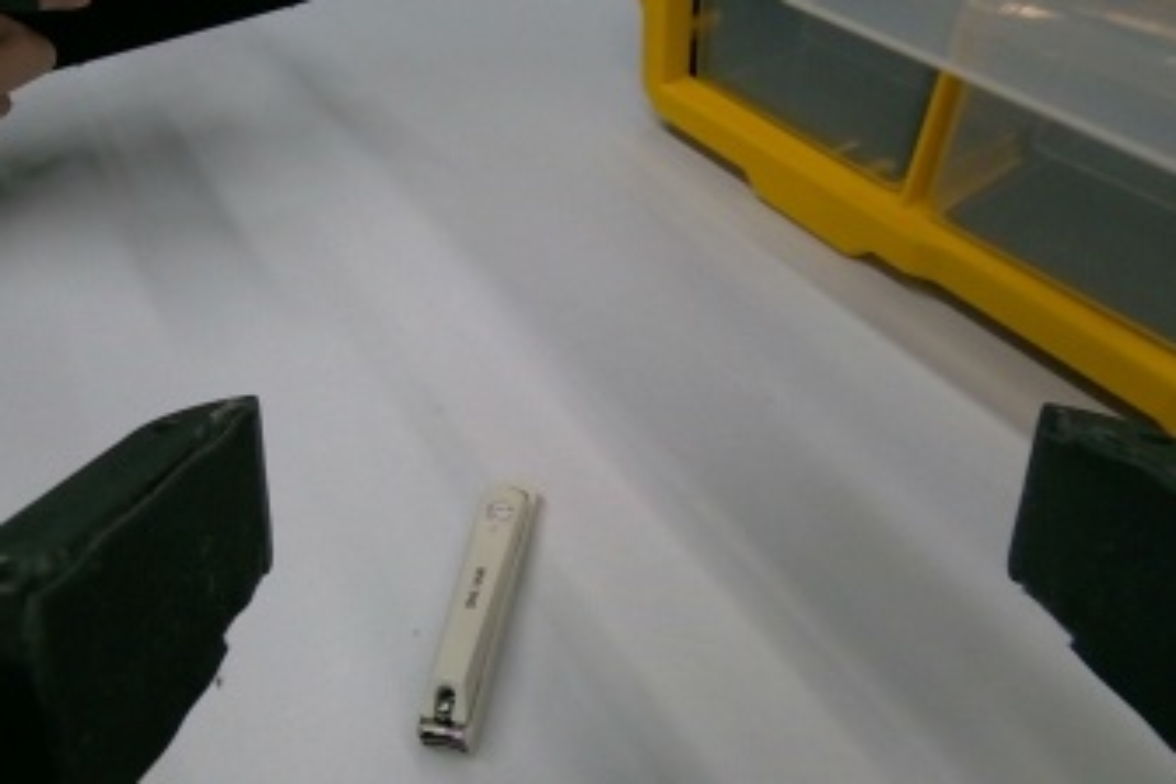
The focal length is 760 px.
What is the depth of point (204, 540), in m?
0.076
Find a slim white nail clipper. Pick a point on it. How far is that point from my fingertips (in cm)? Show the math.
Where the fingertips would meet: pixel (622, 408), depth ≈ 11.2 cm
Slim white nail clipper: pixel (453, 712), depth ≈ 17.1 cm
Ahead = object depth − fingertip depth = 17.1 − 11.2 = 5.9 cm
Right of the fingertips ≈ -3.3 cm
Down from the fingertips ≈ 7.2 cm
Total distance = √(ahead² + right² + down²) = √(5.9² + (-3.3)² + 7.2²) = 9.9 cm
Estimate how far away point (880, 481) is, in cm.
21.5
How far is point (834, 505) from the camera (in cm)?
21.1
